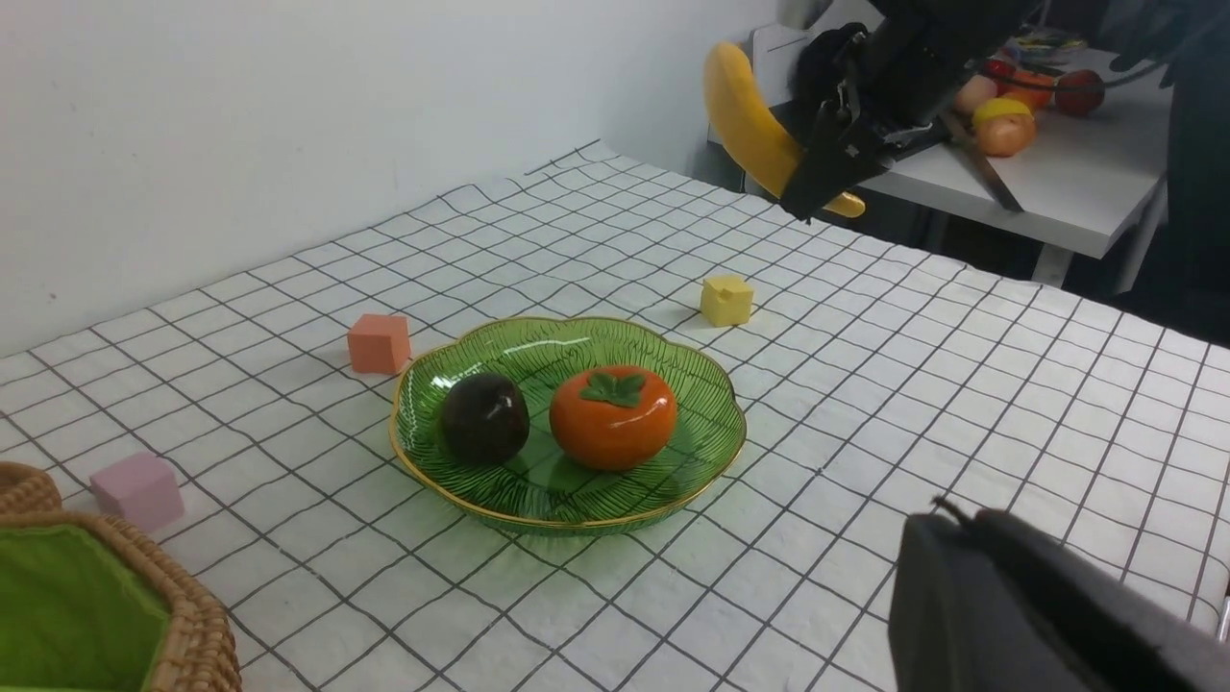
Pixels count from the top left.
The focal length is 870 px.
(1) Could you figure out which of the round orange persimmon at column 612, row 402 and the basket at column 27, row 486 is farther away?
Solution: the round orange persimmon
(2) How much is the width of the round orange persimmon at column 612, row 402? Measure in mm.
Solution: 87 mm
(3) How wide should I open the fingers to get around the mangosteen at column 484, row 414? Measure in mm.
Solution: 61 mm
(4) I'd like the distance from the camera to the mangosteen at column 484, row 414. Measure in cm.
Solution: 58.5 cm
